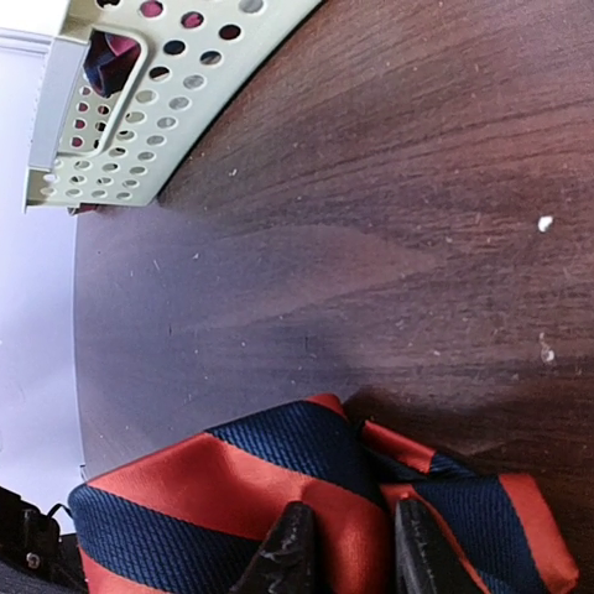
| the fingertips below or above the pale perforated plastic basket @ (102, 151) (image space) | below |
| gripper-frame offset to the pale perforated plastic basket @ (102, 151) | 0.120m left, 0.082m up, 0.121m forward |
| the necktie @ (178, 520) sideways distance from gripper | 0.040m left |
